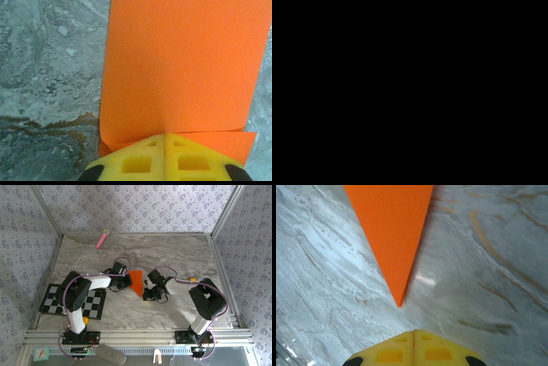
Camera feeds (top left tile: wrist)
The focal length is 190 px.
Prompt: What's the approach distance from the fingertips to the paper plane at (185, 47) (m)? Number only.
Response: 0.015

